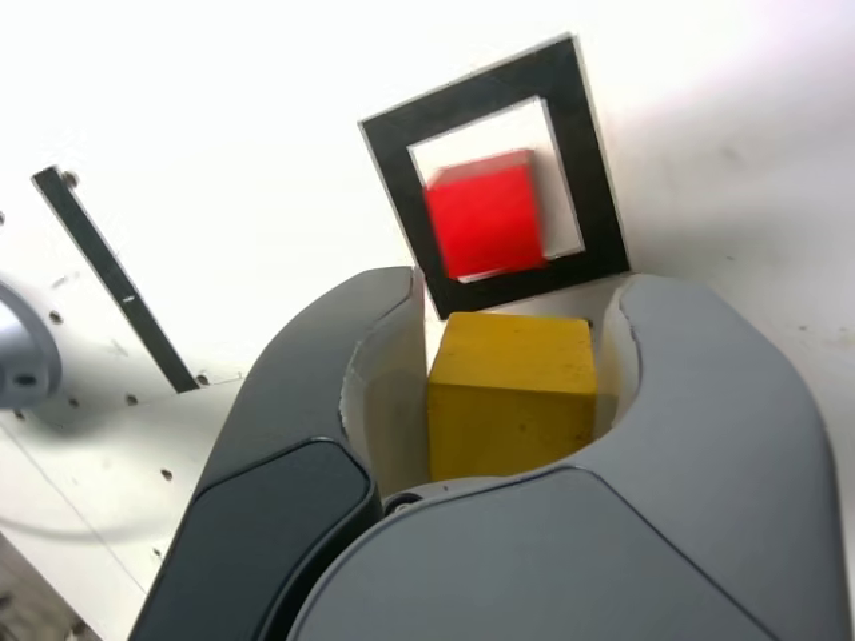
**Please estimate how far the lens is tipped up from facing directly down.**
30°.

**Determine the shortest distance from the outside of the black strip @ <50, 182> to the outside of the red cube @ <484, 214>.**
20.0cm.

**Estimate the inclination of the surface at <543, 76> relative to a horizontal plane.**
0°.

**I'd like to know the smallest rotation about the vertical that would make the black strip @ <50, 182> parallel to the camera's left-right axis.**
67°.

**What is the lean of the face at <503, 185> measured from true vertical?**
86°.

